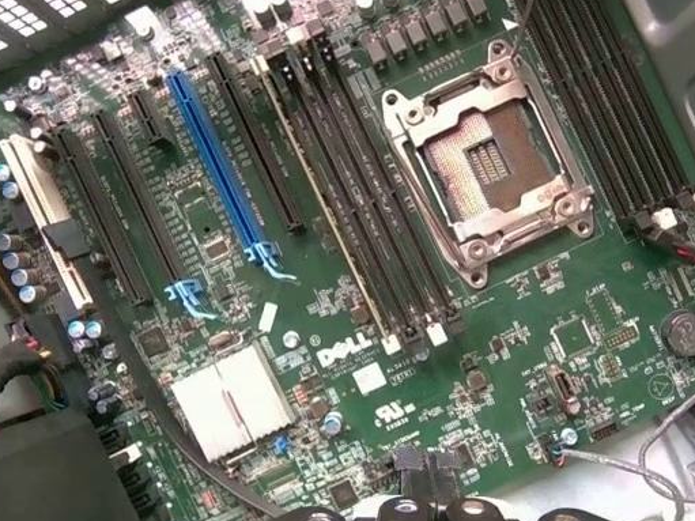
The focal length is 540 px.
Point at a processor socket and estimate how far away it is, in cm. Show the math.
Location: (495, 180)
Edges: (450, 81), (526, 243)
Apparent size = √((526 − 450)² + (243 − 81)²) = 179 px
Actual size ≈ 8.5 cm
Depth = focal length × actual size ÷ apparent size = 540 × 8.5 ÷ 179 = 25.6 cm
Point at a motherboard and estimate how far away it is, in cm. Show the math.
Location: (362, 221)
Edges: (81, 371), (661, 91)
Apparent size = √((661 − 81)² + (371 − 91)²) = 644 px
Actual size ≈ 31.4 cm
Depth = focal length × actual size ÷ apparent size = 540 × 31.4 ÷ 644 = 26.3 cm
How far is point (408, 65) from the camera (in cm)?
25.7
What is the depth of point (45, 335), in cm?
24.5
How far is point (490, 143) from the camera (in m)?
0.26
